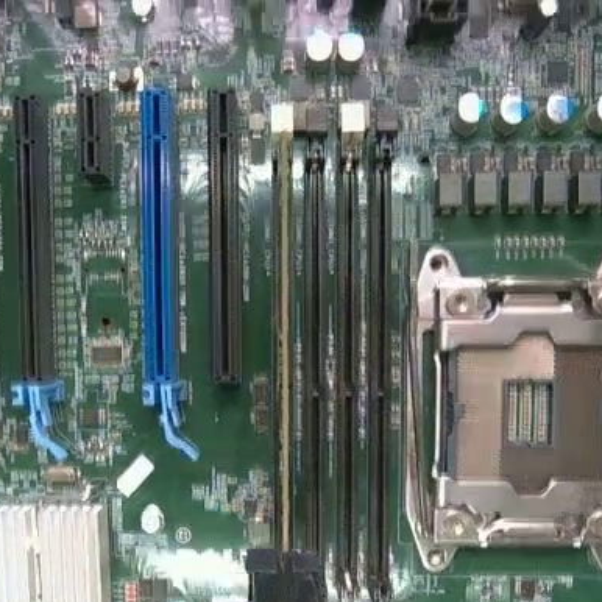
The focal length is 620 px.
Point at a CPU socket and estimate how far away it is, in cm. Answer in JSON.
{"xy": [526, 421], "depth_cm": 19.3}
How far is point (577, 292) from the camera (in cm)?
19.0
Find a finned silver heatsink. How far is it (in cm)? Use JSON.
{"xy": [38, 560], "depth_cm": 20.0}
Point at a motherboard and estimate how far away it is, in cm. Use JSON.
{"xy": [301, 284], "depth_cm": 19.5}
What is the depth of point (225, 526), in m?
0.20
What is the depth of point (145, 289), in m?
0.19
